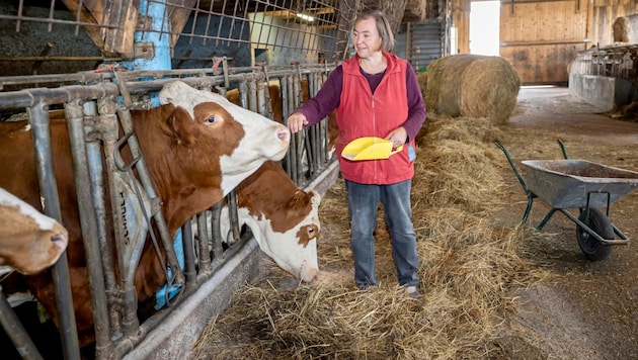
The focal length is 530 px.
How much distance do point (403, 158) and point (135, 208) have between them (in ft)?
4.96

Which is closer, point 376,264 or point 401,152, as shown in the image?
point 401,152

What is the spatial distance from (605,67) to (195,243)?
1394 cm

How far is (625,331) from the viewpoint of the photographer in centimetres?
281

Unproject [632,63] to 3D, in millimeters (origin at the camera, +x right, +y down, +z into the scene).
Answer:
(6944, -2591, 11805)

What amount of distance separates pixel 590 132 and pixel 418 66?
10728mm

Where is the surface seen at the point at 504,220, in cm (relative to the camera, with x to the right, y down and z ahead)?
(166, 37, 475)

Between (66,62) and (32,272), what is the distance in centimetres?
602

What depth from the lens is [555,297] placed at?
3.21 meters

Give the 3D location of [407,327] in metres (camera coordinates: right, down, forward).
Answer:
(0.46, 0.77, 2.79)

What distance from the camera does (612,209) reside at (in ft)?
16.1

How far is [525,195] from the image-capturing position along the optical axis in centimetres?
553

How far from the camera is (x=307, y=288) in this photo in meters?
3.23

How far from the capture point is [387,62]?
9.80 ft

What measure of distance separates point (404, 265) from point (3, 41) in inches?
203

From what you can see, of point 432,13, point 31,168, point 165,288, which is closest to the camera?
point 31,168

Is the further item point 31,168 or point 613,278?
point 613,278

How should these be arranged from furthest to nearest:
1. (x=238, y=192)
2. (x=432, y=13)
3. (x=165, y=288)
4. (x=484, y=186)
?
(x=432, y=13) → (x=484, y=186) → (x=238, y=192) → (x=165, y=288)

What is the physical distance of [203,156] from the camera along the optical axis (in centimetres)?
237

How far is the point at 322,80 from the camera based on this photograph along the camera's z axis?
614cm

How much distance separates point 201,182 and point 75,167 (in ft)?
2.29

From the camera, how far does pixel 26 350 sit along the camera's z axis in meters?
1.50

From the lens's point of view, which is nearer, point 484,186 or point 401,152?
point 401,152
